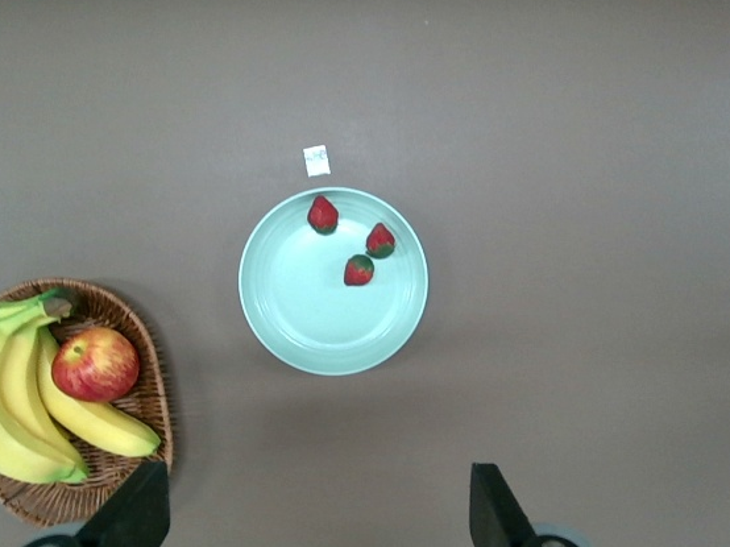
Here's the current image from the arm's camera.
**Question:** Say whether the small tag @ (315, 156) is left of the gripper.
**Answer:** Yep.

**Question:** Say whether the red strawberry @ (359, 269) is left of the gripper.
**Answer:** Nope.

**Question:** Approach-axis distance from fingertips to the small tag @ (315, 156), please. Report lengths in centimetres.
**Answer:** Estimated 39.6 centimetres.

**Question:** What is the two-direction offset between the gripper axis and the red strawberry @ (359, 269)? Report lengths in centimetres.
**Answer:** It's 1.6 centimetres right and 4.2 centimetres up in the gripper's frame.

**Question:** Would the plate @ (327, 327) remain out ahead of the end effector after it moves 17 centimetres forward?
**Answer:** Yep.

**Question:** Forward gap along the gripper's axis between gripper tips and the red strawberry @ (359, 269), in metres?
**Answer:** About 0.367 metres, forward only.

